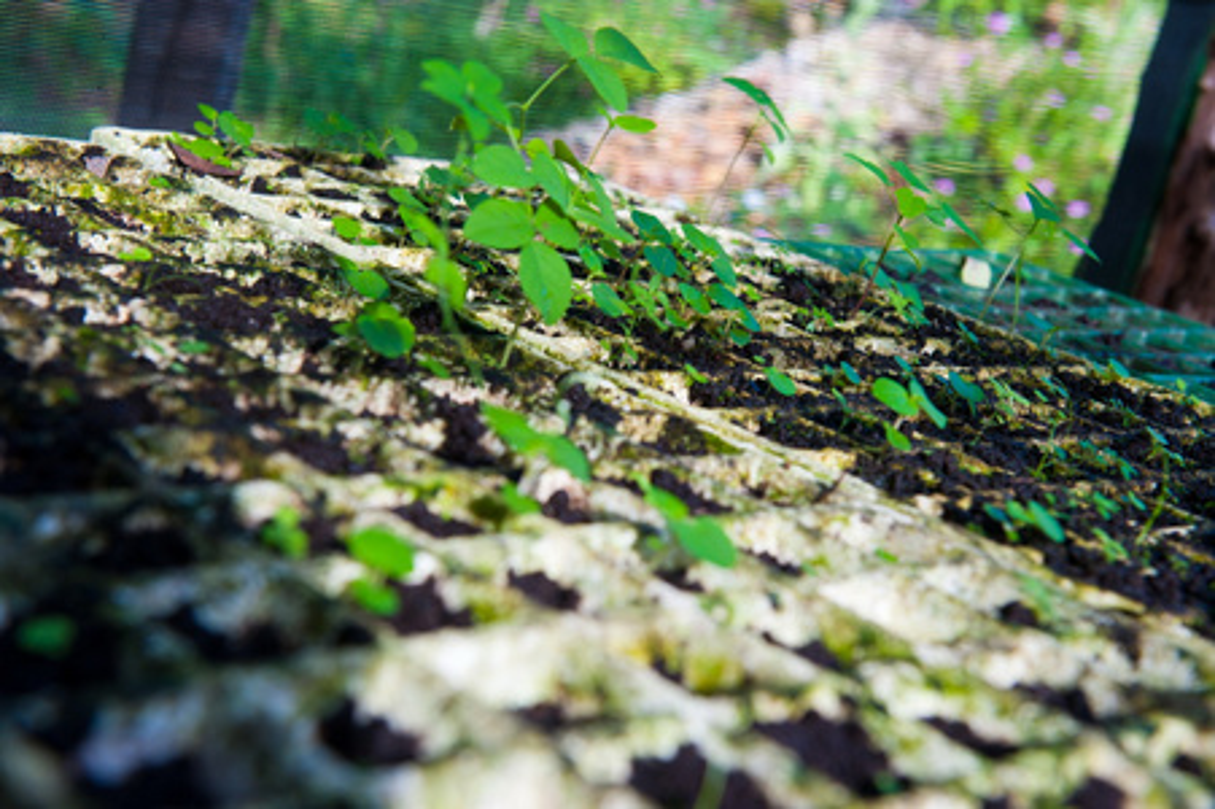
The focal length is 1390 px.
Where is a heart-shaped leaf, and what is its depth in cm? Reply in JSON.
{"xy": [545, 281], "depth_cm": 43.1}
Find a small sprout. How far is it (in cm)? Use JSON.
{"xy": [537, 440], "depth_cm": 36.1}
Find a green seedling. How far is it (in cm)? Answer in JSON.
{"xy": [906, 214], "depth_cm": 55.2}
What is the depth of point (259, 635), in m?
0.298
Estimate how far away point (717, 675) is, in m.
0.321
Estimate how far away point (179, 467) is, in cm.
33.7
